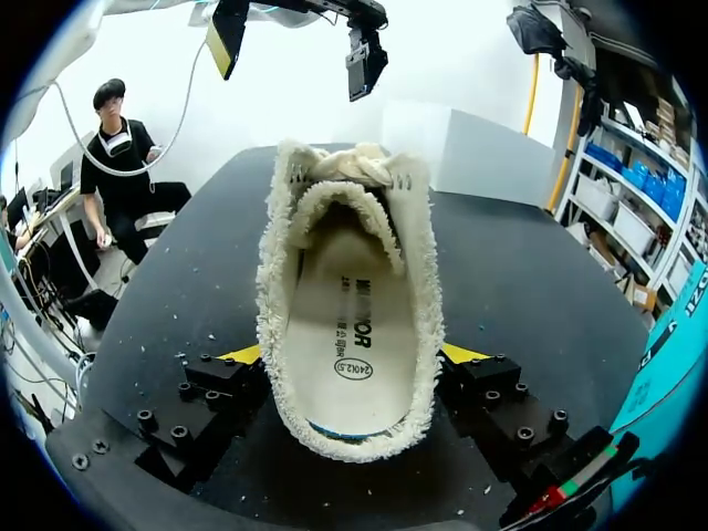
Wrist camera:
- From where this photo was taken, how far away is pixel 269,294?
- 3.6 in
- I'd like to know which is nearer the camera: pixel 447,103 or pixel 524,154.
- pixel 524,154
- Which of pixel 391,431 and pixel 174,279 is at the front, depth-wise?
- pixel 391,431
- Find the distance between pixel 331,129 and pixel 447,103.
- 31.0 in
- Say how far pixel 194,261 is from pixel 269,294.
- 5.7 in
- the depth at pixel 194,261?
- 7.0 in
